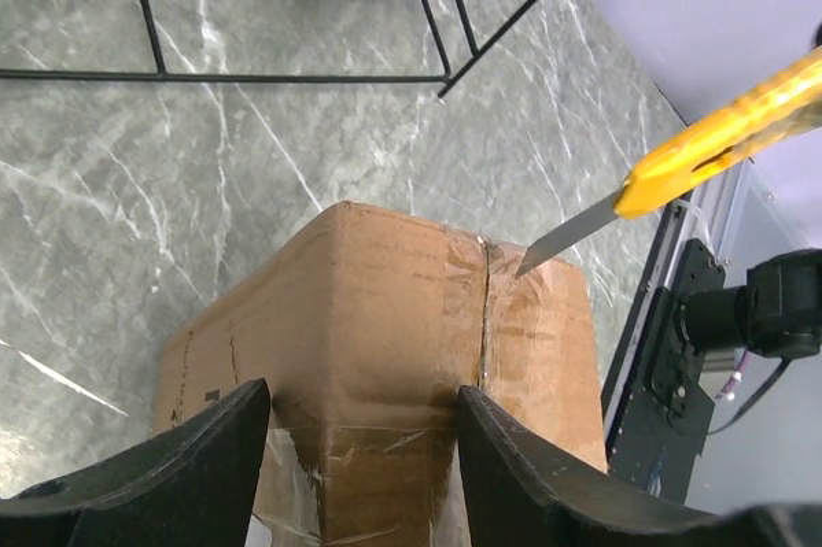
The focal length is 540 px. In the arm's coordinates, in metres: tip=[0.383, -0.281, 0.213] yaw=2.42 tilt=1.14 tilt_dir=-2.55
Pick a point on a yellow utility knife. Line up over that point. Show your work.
Yellow utility knife: pixel (784, 108)
Spot straight below the gripper: (359, 396)
Offset right in the image ~ 0.055 m
Offset up in the image ~ 0.058 m
Image right, in the arm's axes = (cos(yaw), sin(yaw)) = (cos(2.42), sin(2.42)) = (-0.751, 0.661)
Image up, in the arm's axes = (-sin(yaw), cos(yaw)) = (-0.661, -0.751)
Move = offset right * image right + offset up * image up = 0.055 * (-0.751, 0.661) + 0.058 * (-0.661, -0.751) = (-0.080, -0.007) m
Goal = tip + move = (0.383, -0.281) + (-0.080, -0.007) = (0.303, -0.288) m
Distance to move = sqrt((-0.080)**2 + (-0.007)**2) = 0.080 m
Already lined up (within 0.02 m)? 0.080 >= 0.02, so no
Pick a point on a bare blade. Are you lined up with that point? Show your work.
Bare blade: pixel (597, 215)
Spot straight below the gripper: (359, 396)
Offset right in the image ~ 0.042 m
Offset up in the image ~ 0.045 m
Image right, in the arm's axes = (cos(yaw), sin(yaw)) = (cos(2.42), sin(2.42)) = (-0.751, 0.661)
Image up, in the arm's axes = (-sin(yaw), cos(yaw)) = (-0.661, -0.751)
Move = offset right * image right + offset up * image up = 0.042 * (-0.751, 0.661) + 0.045 * (-0.661, -0.751) = (-0.061, -0.006) m
Goal = tip + move = (0.383, -0.281) + (-0.061, -0.006) = (0.322, -0.287) m
Distance to move = sqrt((-0.061)**2 + (-0.006)**2) = 0.061 m
Lined up (within 0.02 m)? 0.061 >= 0.02, so no
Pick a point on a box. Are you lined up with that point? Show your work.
Box: pixel (384, 309)
Spot straight below the gripper: (359, 396)
Offset right in the image ~ -0.002 m
Offset up in the image ~ 0.021 m
Image right, in the arm's axes = (cos(yaw), sin(yaw)) = (cos(2.42), sin(2.42)) = (-0.751, 0.661)
Image up, in the arm's axes = (-sin(yaw), cos(yaw)) = (-0.661, -0.751)
Move = offset right * image right + offset up * image up = -0.002 * (-0.751, 0.661) + 0.021 * (-0.661, -0.751) = (-0.012, -0.017) m
Goal = tip + move = (0.383, -0.281) + (-0.012, -0.017) = (0.371, -0.298) m
Distance to move = sqrt((-0.012)**2 + (-0.017)**2) = 0.021 m
Lined up (within 0.02 m)? 0.021 >= 0.02, so no
